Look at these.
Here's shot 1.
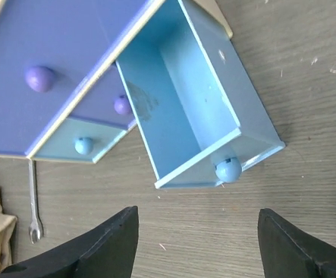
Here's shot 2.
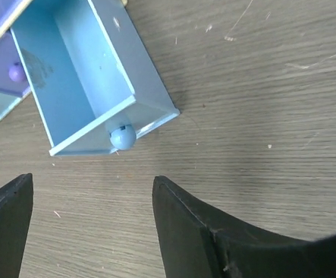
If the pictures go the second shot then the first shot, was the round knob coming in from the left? Yes
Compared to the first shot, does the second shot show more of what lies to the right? Yes
